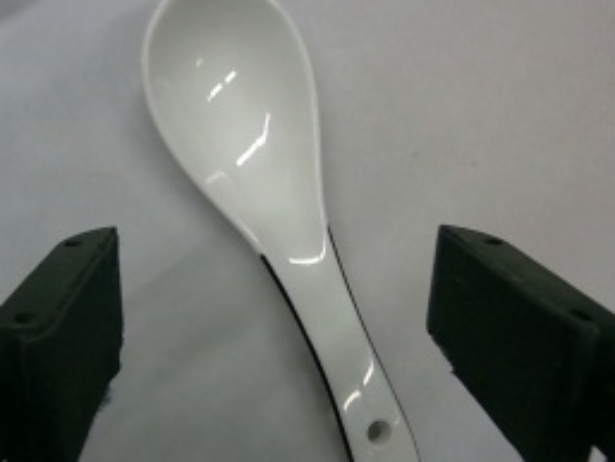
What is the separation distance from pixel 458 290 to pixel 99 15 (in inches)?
4.58

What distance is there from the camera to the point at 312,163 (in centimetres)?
14.4

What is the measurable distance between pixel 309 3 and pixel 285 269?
7.9cm

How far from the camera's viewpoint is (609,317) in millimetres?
74

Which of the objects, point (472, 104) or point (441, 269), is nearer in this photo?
point (441, 269)

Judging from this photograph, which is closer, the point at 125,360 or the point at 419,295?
the point at 125,360

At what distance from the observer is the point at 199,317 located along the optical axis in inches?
5.19

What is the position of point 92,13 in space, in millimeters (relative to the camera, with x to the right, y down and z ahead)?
(-59, -60, 136)

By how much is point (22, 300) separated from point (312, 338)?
82 millimetres

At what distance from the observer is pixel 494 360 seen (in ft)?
0.288

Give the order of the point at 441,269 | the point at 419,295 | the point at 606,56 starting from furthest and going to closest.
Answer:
1. the point at 606,56
2. the point at 419,295
3. the point at 441,269

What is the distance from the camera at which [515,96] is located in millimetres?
164

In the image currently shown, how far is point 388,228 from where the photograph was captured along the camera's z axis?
148mm

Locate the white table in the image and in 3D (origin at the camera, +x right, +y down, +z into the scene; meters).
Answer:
[568, 82], at (0.079, -0.045, 0.169)

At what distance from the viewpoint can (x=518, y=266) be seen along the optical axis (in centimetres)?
8.7

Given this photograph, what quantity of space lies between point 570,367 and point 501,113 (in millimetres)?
106

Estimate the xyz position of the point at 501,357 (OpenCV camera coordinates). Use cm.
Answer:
(3.0, 2.0, 8.6)

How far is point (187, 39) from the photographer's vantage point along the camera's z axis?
4.98 inches
